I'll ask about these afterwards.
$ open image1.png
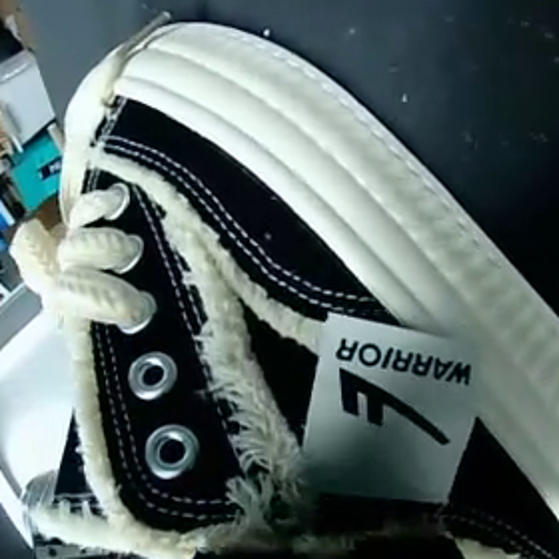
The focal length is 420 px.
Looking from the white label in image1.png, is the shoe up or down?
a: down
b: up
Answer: b
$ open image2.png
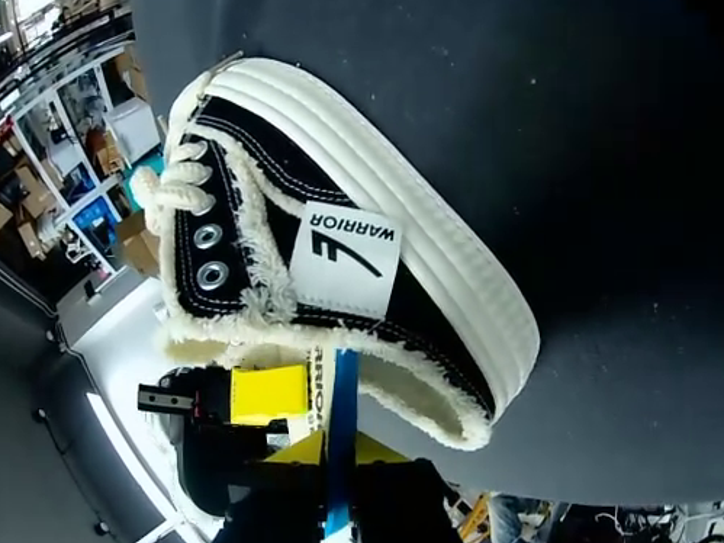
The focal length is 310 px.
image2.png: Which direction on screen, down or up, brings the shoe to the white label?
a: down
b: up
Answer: a
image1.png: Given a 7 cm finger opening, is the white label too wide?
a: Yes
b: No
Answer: b
